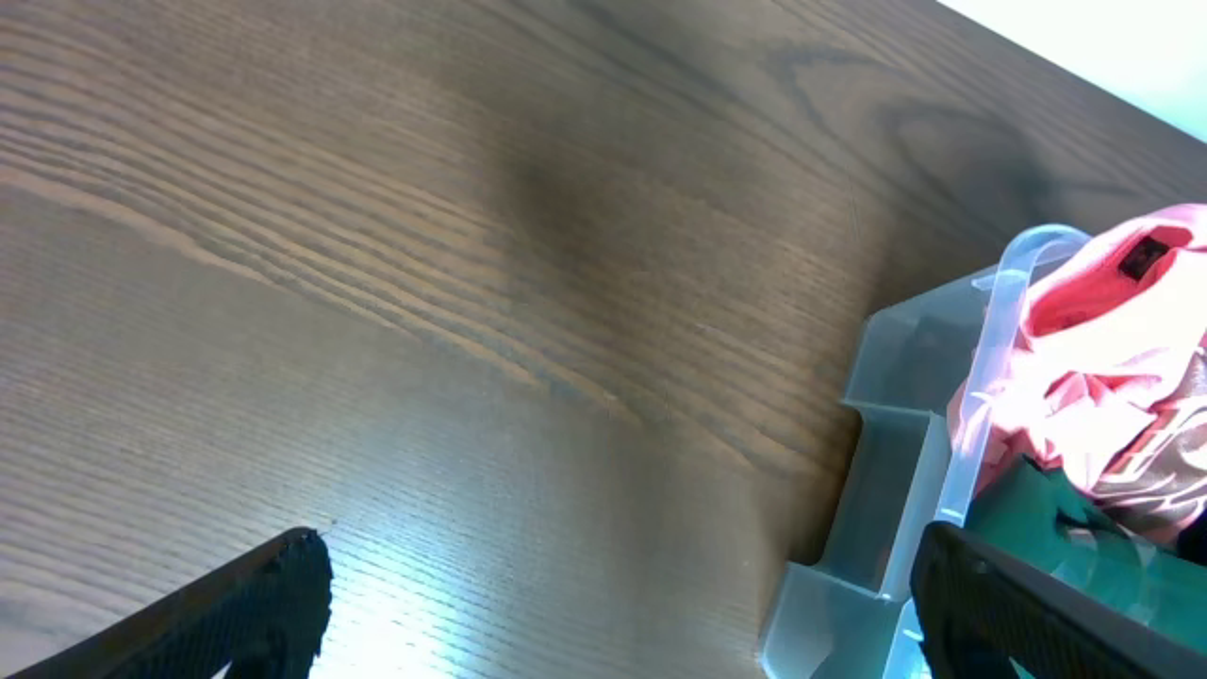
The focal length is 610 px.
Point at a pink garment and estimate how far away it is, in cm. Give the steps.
Pixel: (1113, 331)
Endpoints: (1049, 467), (1162, 210)
Size in pixels = √((1162 − 1049)² + (467 − 210)²) = 281 px
Actual size ≈ 11.4 cm
Depth = focal length × actual size / size in pixels = 610 × 11.4 / 281 = 24.7 cm
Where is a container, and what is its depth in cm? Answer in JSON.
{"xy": [843, 632], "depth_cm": 31.0}
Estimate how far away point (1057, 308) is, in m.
0.262
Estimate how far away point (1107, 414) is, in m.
0.255
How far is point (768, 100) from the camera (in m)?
0.398
